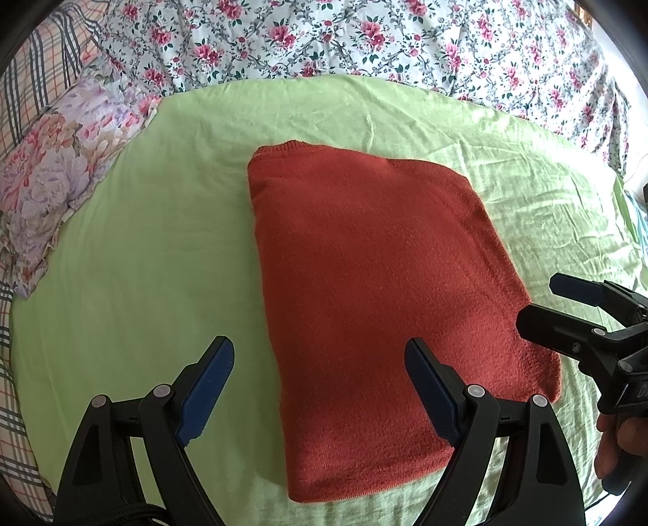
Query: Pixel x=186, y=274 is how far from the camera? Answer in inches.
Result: 8.6 in.
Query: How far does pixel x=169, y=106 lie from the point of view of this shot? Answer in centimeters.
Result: 32.2 cm.
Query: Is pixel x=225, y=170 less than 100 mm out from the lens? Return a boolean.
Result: False
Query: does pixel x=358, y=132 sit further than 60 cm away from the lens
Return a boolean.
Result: False
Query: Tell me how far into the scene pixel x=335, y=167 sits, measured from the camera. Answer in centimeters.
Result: 23.1 cm.
